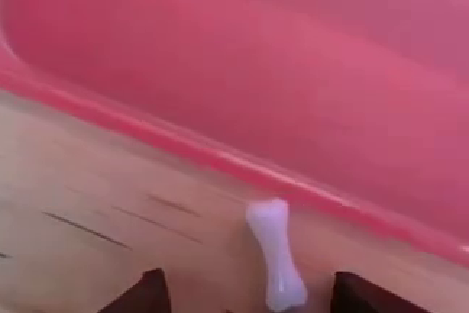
1. How should the jaws travel relative to themselves to get to the small white bone-shaped trinket?
0.1 in to the right, 0.4 in up and 0.0 in forward
